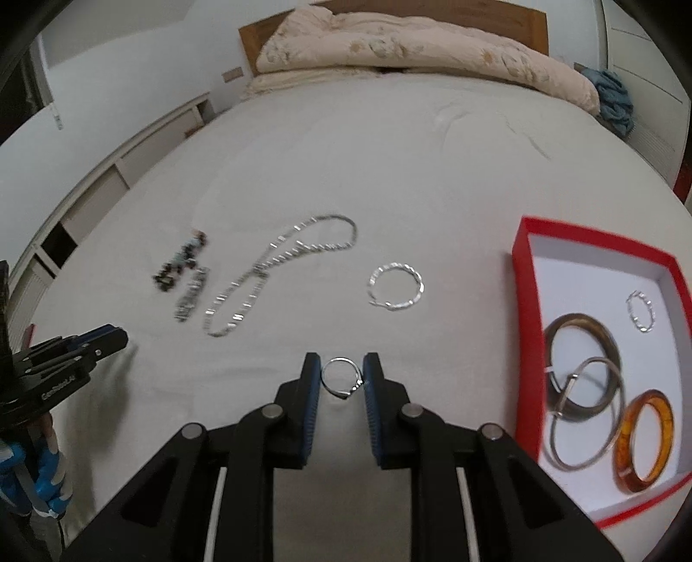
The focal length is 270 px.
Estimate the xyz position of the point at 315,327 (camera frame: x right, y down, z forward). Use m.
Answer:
(-0.018, 0.025, 0.177)

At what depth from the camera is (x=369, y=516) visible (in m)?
0.10

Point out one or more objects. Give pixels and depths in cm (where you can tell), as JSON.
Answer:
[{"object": "twisted silver hoop", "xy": [396, 286]}, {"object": "dark bangle", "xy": [582, 359]}, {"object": "silver bangle", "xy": [584, 415]}, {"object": "setting", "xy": [342, 381], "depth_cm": 15.1}, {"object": "small twisted hoop", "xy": [640, 311]}, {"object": "amber bangle", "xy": [645, 441]}]

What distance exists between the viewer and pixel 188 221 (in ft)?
1.02

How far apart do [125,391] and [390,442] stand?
0.24m

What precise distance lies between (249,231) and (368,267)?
5.44 inches

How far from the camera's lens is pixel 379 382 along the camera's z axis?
0.320 feet

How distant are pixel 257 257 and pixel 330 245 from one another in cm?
6.8

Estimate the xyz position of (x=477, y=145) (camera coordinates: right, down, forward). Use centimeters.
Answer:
(19.9, -21.4, 31.0)

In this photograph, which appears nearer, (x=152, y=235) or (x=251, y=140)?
(x=152, y=235)

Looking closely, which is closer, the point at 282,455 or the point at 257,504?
the point at 257,504

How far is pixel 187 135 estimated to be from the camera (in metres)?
1.35

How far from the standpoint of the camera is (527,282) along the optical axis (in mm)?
140

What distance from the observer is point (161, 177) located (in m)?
0.52

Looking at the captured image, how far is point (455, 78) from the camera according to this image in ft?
2.36

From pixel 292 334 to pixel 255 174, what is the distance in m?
0.28

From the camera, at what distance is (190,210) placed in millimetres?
331

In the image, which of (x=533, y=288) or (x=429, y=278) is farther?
(x=429, y=278)
